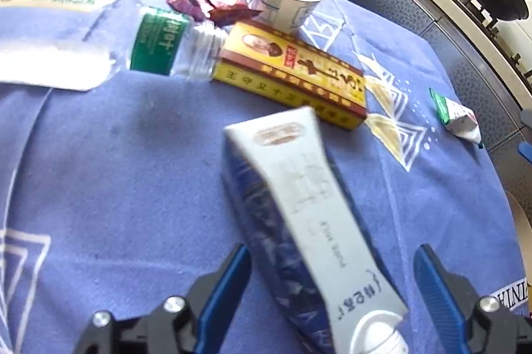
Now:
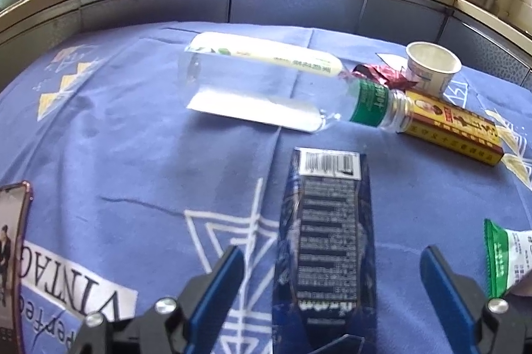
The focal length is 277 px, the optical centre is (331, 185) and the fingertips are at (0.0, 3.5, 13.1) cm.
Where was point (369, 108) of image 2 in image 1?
[150, 50]
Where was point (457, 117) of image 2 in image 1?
[304, 60]
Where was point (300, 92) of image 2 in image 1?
[98, 32]
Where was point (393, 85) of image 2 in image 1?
[219, 15]
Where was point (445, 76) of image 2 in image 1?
[301, 4]
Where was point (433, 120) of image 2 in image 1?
[262, 64]
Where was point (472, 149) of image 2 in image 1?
[318, 107]
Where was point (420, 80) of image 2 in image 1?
[265, 9]
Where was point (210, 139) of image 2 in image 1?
out of view
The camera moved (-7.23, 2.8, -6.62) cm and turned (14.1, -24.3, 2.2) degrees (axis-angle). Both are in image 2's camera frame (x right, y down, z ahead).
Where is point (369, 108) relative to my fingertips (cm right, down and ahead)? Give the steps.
Match in image 1: (150, 50)
Lens distortion: too large to triangulate
Depth ~ 22.3 cm
Right of the camera ~ 3.1 cm
Down from the camera ~ -6.4 cm
Offset = (right, down, depth) - fingertips = (3.1, -6.4, 22.3) - (0.0, 3.5, 13.1) = (3.1, -9.9, 9.2) cm
Between the fingers? no
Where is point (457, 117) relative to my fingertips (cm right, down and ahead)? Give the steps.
Match in image 1: (304, 60)
Lens distortion: too large to triangulate
Depth ~ 27.3 cm
Right of the camera ~ 13.7 cm
Down from the camera ~ -7.4 cm
Offset = (right, down, depth) - fingertips = (13.7, -7.4, 27.3) - (0.0, 3.5, 13.1) = (13.7, -10.9, 14.2) cm
Between the fingers? no
